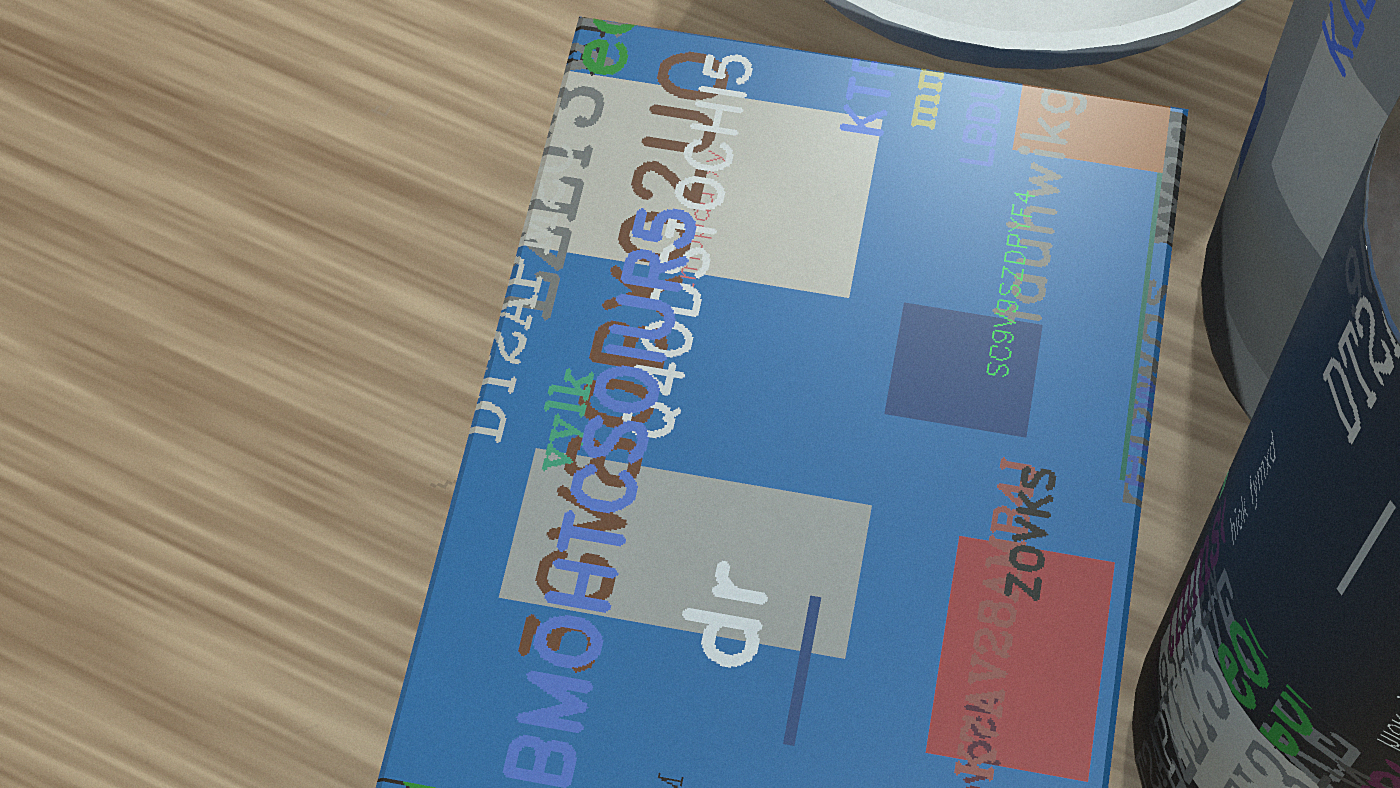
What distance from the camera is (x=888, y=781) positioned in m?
0.268

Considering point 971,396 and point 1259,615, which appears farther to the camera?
point 971,396

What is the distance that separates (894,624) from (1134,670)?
0.051 metres

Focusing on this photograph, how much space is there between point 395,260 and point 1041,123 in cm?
9.7

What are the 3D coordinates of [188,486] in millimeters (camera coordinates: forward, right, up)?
(327, -71, -13)

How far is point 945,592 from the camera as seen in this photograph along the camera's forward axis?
0.914ft

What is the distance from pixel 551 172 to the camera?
0.306m

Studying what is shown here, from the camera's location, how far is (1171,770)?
0.286 m

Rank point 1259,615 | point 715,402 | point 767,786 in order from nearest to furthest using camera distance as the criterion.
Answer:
point 1259,615, point 767,786, point 715,402

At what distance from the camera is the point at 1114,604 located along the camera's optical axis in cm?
27.8

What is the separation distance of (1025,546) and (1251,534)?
4.8cm

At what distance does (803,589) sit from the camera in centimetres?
27.9

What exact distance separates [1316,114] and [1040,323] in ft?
0.141

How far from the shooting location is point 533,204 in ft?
0.997

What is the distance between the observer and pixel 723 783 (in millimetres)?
268

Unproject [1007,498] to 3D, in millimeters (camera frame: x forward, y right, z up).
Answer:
(284, 37, -13)

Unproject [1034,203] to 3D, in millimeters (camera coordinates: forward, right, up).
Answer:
(303, 43, 24)

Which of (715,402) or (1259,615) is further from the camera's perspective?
(715,402)

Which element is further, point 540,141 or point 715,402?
point 540,141

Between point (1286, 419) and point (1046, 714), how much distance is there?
63mm

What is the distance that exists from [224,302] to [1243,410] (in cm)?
14.5

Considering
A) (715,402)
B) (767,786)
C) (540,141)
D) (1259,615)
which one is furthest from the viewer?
(540,141)

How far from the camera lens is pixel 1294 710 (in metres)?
0.243
